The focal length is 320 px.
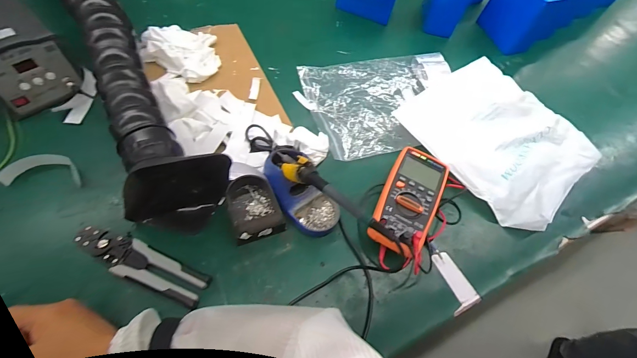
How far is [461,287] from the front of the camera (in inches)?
19.37

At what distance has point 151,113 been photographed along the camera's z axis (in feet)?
1.553

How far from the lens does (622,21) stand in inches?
41.02

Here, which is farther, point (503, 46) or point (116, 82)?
point (503, 46)

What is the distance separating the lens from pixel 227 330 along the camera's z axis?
13.86 inches

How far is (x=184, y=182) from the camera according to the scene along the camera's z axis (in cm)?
50.9

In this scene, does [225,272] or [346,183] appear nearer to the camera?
[225,272]

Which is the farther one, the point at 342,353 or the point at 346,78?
the point at 346,78

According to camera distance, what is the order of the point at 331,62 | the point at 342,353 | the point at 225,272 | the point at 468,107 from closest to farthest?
the point at 342,353 → the point at 225,272 → the point at 468,107 → the point at 331,62

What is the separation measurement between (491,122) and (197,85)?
0.580 m

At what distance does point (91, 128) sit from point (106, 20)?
0.186 m

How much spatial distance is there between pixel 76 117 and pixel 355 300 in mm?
547

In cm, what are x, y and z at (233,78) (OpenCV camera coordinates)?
(-17.0, -20.2, 63.5)

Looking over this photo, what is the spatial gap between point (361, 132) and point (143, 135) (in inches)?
14.53

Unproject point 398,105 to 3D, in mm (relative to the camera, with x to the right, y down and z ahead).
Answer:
(158, -145, 627)

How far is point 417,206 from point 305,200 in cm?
17.7

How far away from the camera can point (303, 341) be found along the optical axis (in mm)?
335

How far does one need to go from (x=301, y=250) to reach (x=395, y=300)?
0.522ft

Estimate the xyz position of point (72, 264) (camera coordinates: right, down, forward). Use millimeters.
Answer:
(-320, 111, 412)

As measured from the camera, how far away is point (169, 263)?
0.433 m

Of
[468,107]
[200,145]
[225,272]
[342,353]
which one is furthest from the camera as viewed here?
[468,107]

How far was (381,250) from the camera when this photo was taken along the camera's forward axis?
49.8 centimetres

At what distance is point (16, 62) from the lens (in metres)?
0.493
